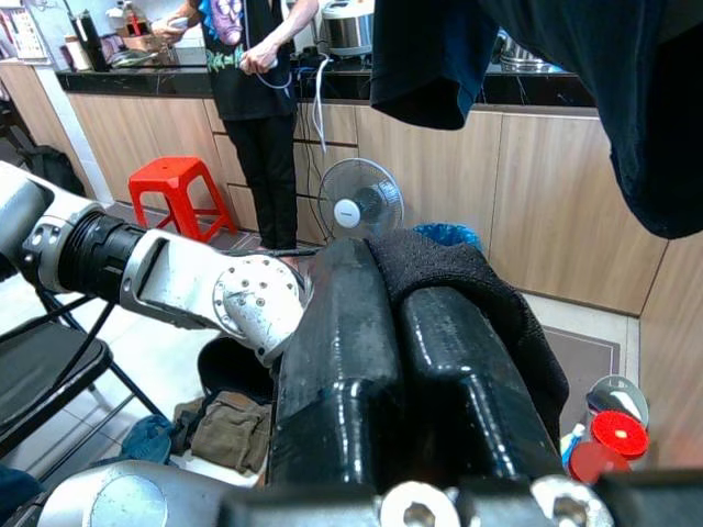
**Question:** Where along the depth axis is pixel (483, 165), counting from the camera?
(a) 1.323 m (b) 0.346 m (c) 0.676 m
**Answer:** a

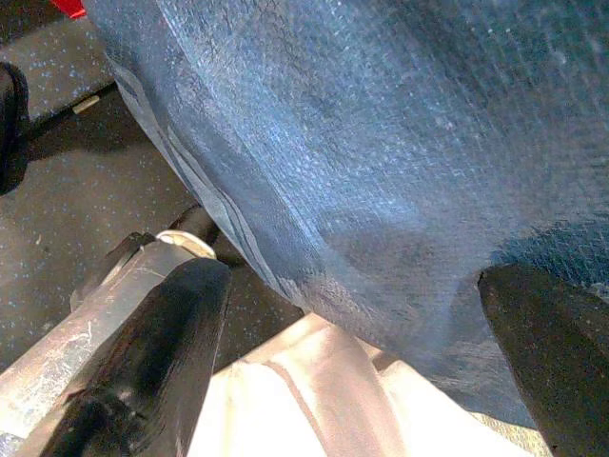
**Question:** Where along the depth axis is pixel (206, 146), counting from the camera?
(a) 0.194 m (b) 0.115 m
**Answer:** a

